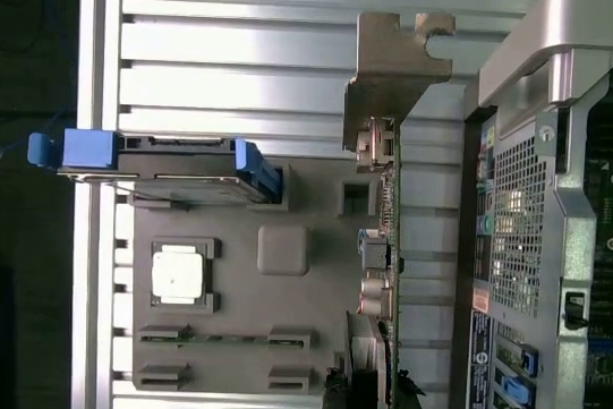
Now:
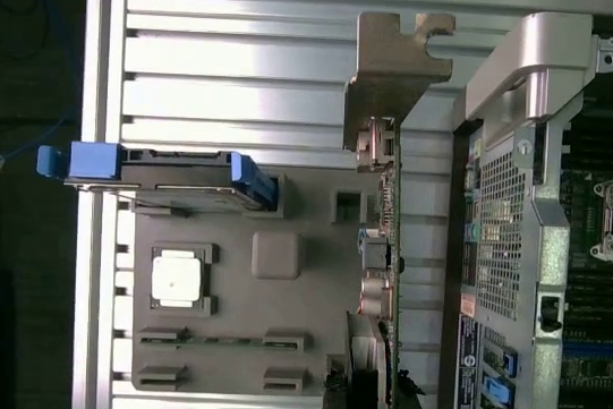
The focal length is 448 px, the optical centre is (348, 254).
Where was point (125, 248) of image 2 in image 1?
[124, 243]
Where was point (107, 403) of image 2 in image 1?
[107, 404]
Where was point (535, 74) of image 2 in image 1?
[558, 55]
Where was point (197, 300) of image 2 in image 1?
[199, 297]
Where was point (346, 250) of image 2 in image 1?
[353, 246]
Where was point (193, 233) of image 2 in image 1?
[194, 228]
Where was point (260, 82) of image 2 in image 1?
[260, 69]
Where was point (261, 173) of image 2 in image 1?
[265, 163]
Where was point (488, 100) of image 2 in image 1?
[504, 85]
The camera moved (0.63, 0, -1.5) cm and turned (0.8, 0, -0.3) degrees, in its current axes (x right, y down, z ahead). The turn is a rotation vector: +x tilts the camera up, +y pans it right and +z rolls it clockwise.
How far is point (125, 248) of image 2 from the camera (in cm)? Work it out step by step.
Same point in image 1: (124, 243)
Lens distortion: small
Corrected for the turn = (124, 243) rotated by (-0.8, 0, 0.3) degrees = (124, 248)
Disparity in x = 124 - 125 = -1 px, too small to triangulate
Estimated depth: about 41.5 cm
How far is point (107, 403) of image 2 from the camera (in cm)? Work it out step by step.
Same point in image 1: (107, 404)
Lens distortion: small
Corrected for the turn = (107, 404) rotated by (-0.8, 0, 0.3) degrees = (105, 410)
Disparity in y = 410 - 403 = 7 px, too small to triangulate
Estimated depth: about 41.4 cm
